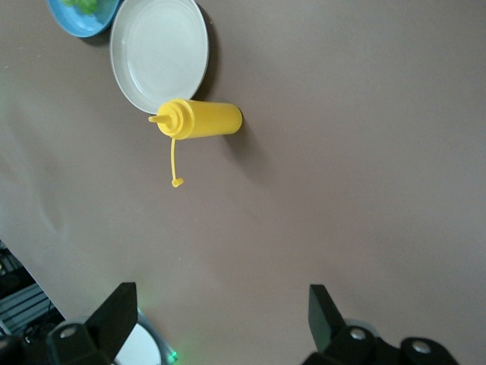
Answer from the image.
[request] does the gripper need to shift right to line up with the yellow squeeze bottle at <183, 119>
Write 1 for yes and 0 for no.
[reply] 0
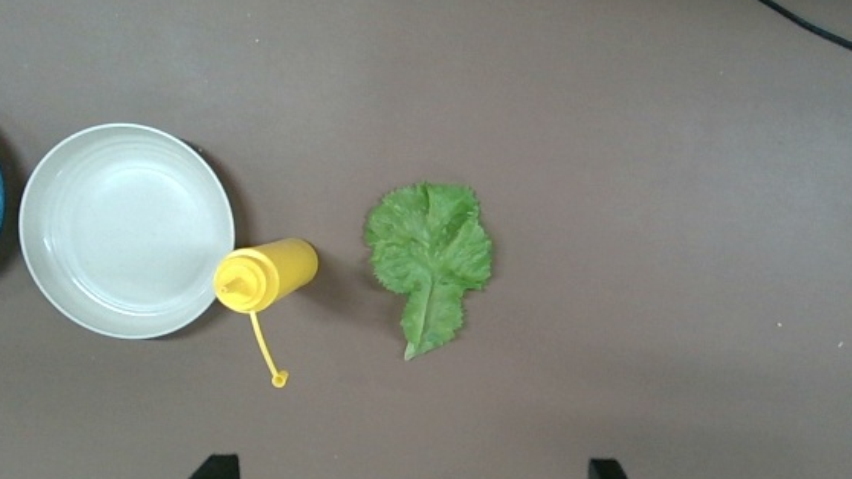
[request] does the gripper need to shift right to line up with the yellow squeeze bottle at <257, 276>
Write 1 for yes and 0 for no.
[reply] 0
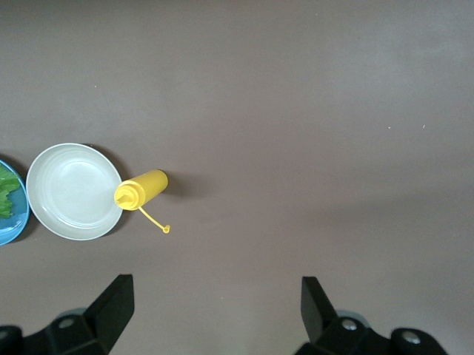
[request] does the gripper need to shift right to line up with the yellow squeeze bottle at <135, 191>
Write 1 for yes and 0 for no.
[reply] 0
